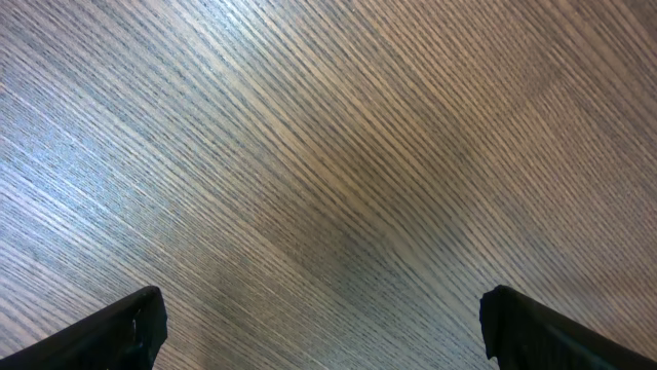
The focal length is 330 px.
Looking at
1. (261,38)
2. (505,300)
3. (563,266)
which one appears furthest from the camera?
(563,266)

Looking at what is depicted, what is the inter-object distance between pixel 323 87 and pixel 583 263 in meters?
0.140

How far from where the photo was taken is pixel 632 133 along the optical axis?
139mm

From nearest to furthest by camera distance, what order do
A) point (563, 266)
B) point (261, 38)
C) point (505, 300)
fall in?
point (505, 300)
point (261, 38)
point (563, 266)

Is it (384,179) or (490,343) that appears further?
(384,179)

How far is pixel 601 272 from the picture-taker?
0.497 ft

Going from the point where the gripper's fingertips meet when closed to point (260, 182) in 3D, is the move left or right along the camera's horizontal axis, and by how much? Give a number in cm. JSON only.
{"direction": "left", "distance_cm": 2.7}

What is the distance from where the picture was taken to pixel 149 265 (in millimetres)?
138

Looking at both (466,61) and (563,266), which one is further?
(563,266)

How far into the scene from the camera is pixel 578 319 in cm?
15.6

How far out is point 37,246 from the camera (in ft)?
0.438

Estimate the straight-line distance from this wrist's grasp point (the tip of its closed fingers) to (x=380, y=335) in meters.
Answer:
0.069

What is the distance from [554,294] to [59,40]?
228 millimetres

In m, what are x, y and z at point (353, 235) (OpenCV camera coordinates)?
(0.010, 0.021, 0.140)

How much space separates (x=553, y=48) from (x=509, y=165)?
48 mm

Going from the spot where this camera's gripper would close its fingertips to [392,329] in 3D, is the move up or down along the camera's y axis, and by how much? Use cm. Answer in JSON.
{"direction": "down", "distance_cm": 3.1}

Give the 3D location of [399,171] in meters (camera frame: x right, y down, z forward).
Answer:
(0.028, -0.006, 0.136)

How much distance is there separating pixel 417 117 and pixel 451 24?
3.7 centimetres

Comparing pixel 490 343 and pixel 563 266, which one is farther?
pixel 563 266

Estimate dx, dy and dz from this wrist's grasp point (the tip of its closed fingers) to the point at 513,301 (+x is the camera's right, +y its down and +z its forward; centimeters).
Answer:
(4.7, -0.5, -1.2)

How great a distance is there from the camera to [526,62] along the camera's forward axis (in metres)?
0.130

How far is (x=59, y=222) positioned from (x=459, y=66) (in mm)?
170

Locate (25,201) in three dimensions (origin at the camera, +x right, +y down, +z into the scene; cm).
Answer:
(-12.0, 0.6, 12.9)

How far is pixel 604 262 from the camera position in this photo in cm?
15.0

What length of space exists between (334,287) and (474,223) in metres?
0.066

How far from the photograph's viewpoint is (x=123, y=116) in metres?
0.125

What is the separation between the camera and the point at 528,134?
0.447 feet
